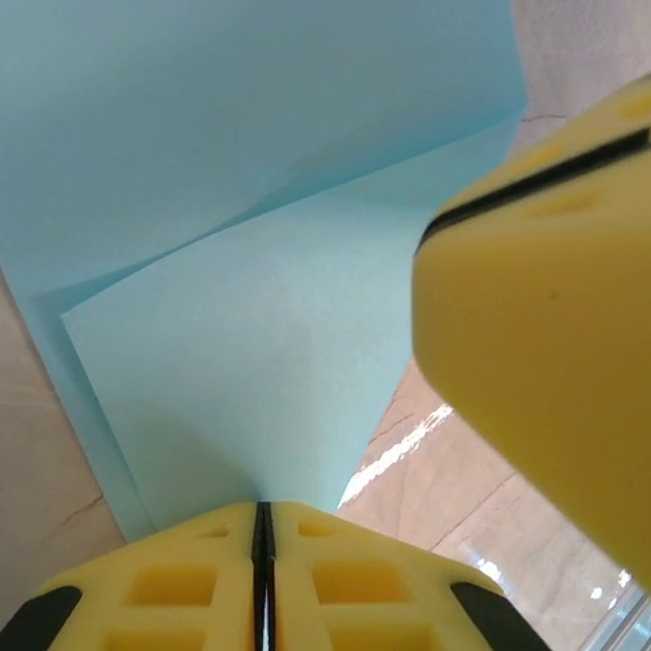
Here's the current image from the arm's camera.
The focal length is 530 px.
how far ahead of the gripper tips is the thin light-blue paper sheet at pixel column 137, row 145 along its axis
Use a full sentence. The axial distance from the jaws to the thin light-blue paper sheet at pixel column 137, row 145 is 0.6 cm.
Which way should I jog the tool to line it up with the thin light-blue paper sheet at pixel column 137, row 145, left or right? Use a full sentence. In this image, the thin light-blue paper sheet at pixel column 137, row 145 sits on the gripper's left.
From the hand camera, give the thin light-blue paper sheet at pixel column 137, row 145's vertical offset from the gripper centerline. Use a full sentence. Looking through the wrist camera, the vertical separation between the gripper's forward line and the thin light-blue paper sheet at pixel column 137, row 145 is 6.3 cm up.
